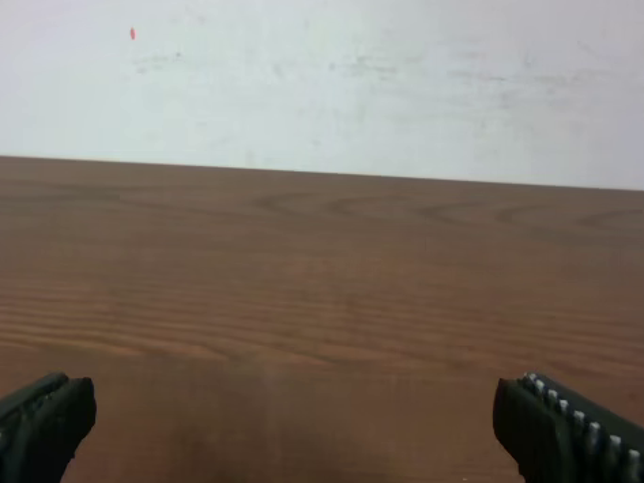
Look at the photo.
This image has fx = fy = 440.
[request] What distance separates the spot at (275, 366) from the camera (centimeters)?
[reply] approx. 31.6 centimeters
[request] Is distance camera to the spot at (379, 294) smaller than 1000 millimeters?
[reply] yes
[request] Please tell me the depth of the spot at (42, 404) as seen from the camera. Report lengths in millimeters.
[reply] approx. 76 millimeters
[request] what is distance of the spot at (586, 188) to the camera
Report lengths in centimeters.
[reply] approx. 64.0 centimeters
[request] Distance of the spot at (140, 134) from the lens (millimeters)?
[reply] approx. 581 millimeters
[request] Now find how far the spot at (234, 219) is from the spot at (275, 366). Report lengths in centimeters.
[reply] approx. 21.7 centimeters
